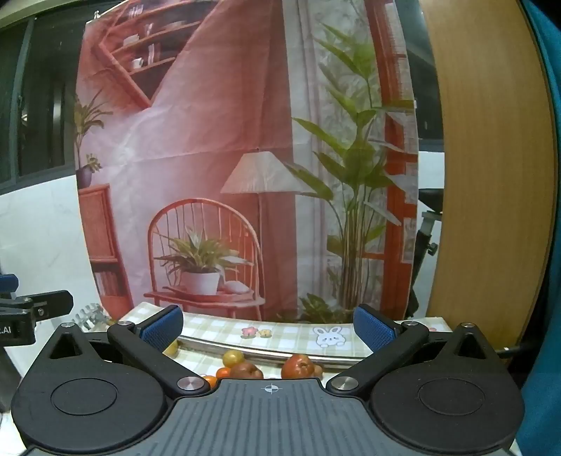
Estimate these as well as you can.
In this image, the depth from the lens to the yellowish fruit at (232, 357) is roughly 51.6 centimeters.
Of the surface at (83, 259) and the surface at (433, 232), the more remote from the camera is the surface at (83, 259).
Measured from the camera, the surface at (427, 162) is 110.5 centimeters away.
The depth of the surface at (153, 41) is 68.2 centimeters.
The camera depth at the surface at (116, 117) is 78.7 centimeters.
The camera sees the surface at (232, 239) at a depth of 86.1 centimeters.
